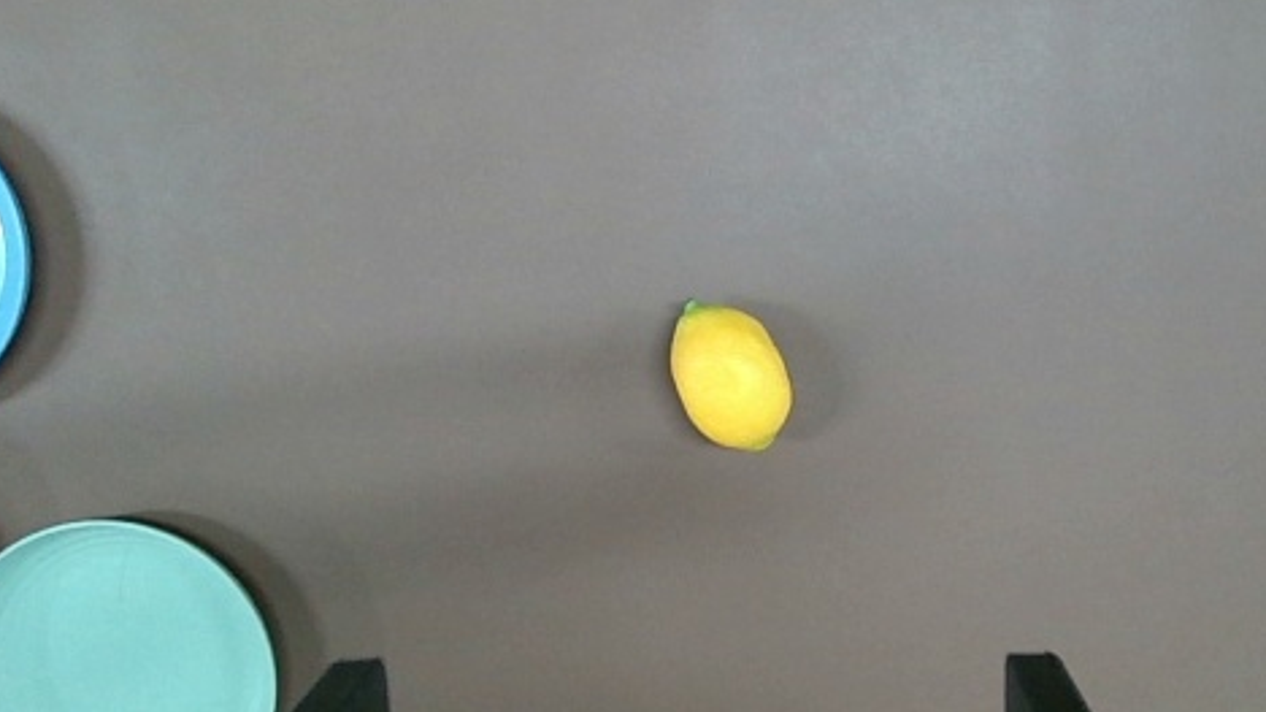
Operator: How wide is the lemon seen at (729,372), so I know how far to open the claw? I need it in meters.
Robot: 0.066 m
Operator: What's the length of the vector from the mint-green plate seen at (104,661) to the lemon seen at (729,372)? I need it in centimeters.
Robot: 42.7 cm
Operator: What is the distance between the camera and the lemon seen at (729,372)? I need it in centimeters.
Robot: 57.2 cm
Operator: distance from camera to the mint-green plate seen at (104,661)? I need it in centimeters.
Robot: 62.9 cm
